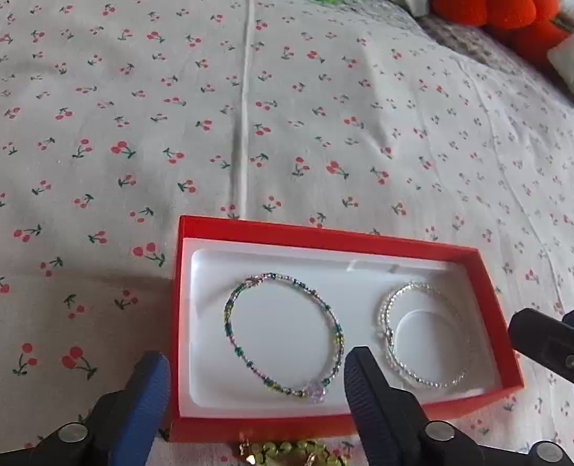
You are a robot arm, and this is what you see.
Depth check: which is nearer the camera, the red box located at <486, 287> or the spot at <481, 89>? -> the red box located at <486, 287>
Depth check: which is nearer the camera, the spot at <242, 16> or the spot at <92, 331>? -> the spot at <92, 331>
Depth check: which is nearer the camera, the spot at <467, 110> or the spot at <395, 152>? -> the spot at <395, 152>
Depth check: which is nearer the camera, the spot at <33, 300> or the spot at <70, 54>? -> the spot at <33, 300>
